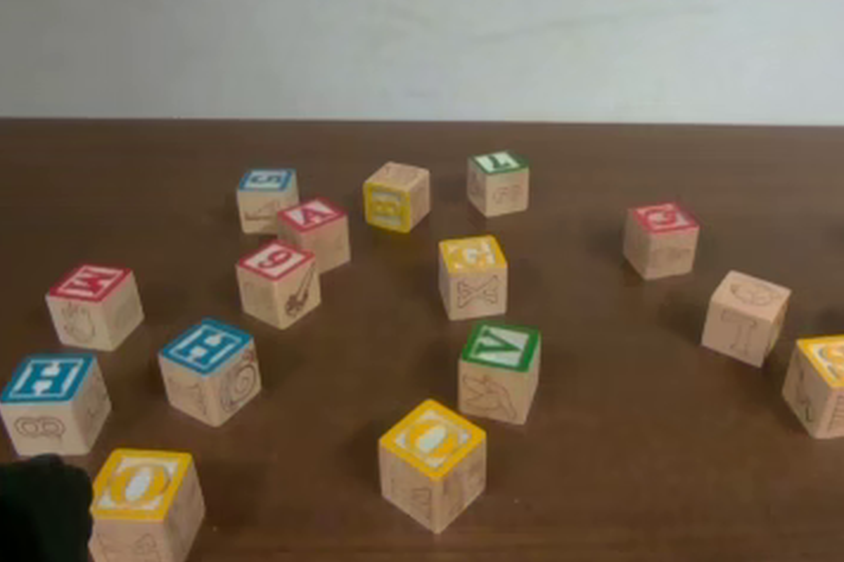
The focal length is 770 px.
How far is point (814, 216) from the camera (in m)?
0.506
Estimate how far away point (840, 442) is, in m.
0.333
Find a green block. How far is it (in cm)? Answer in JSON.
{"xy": [501, 342], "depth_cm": 34.1}
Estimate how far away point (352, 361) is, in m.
0.377
